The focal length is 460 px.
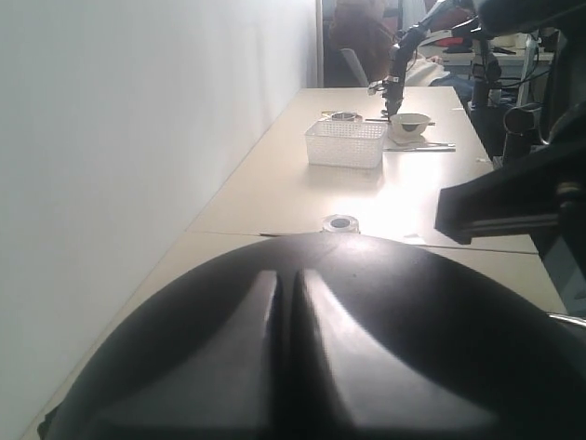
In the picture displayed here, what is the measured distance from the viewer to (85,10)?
0.57 m

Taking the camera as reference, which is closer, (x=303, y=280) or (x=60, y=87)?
(x=303, y=280)

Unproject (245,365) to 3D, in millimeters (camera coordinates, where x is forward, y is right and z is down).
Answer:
(72, -7, 22)

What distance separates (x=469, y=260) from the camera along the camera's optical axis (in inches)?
31.62

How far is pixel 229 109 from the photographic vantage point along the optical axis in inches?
43.65

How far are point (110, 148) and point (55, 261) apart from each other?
0.18 metres

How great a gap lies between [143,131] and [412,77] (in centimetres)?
158.1

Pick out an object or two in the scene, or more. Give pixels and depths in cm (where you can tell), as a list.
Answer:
- small ring (340, 222)
- bowl (409, 123): 135.1 cm
- white mesh basket (346, 144)

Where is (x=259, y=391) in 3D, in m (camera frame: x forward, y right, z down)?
(0.064, -0.005, 0.023)

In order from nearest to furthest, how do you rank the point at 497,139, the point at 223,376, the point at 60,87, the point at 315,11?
the point at 223,376, the point at 60,87, the point at 497,139, the point at 315,11

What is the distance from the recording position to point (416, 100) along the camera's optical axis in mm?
1704

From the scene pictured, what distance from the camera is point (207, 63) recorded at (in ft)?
3.14

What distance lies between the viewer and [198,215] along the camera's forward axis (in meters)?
0.99

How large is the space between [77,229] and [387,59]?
1841mm

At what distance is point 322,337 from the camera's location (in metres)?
0.08

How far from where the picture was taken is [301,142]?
1376mm

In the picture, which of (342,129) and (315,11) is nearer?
(342,129)

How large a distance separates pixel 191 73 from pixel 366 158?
50.1 centimetres
